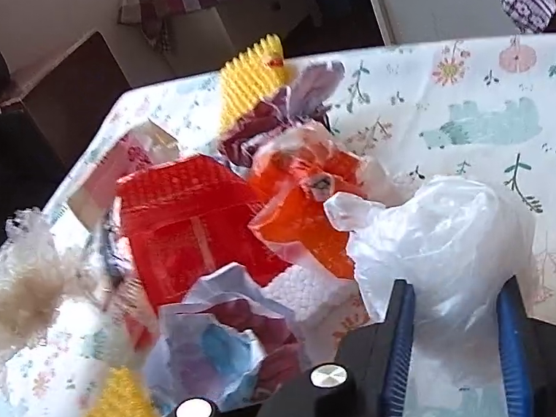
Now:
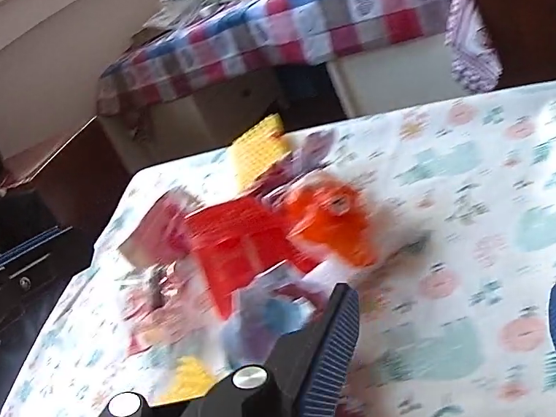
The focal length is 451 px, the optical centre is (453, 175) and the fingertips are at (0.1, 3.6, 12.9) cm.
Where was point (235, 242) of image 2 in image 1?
[182, 226]
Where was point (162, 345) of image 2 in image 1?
[105, 332]
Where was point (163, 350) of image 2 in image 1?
[105, 339]
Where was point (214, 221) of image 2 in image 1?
[157, 192]
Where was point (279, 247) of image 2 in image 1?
[240, 237]
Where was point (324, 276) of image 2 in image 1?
[295, 287]
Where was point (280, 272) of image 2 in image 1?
[232, 278]
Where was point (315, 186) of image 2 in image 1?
[291, 155]
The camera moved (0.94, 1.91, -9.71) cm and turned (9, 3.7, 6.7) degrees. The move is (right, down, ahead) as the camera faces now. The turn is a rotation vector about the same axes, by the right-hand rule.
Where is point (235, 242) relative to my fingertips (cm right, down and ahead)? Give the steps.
In image 1: (182, 226)
Lens distortion: too large to triangulate
Depth by eye ≈ 25.9 cm
Right of the camera ≈ -13.8 cm
Down from the camera ≈ 4.2 cm
From the fingertips = (right, down, depth) - fingertips = (-13.8, 4.2, 25.9) - (0.1, 3.6, 12.9) = (-13.9, 0.6, 13.0) cm
Between the fingers? no
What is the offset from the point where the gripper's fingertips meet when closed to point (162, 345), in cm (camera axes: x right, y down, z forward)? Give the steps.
In image 1: (105, 332)
Lens distortion: too large to triangulate
Depth by eye ≈ 26.0 cm
Right of the camera ≈ -21.2 cm
Down from the camera ≈ 12.4 cm
From the fingertips = (right, down, depth) - fingertips = (-21.2, 12.4, 26.0) - (0.1, 3.6, 12.9) = (-21.3, 8.8, 13.1) cm
Between the fingers? no
